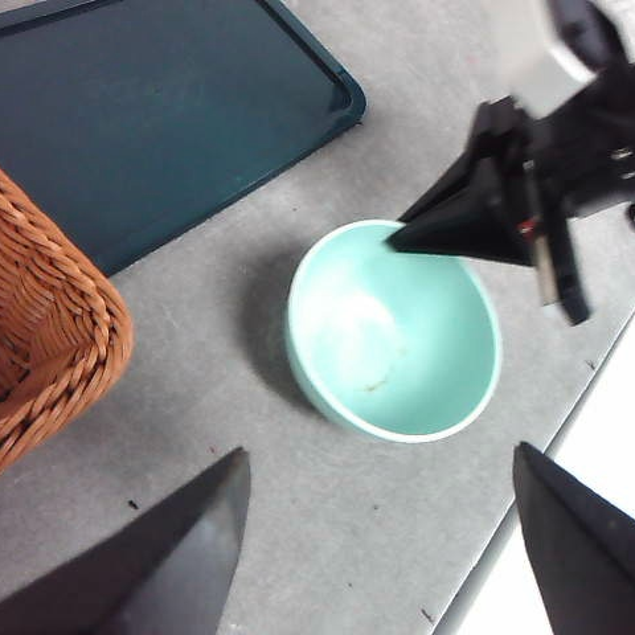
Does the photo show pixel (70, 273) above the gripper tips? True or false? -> true
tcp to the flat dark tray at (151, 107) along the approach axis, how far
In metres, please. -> 0.285 m
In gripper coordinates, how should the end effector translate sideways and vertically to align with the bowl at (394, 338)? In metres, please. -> right by 0.005 m / down by 0.070 m
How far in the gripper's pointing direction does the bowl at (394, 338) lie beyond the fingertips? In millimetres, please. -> 237 mm
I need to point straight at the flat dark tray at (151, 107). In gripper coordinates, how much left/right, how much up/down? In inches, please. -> left by 5.6 in / up by 2.5 in
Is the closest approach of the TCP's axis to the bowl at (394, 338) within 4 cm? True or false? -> false
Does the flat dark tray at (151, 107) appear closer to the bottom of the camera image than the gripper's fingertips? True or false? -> false
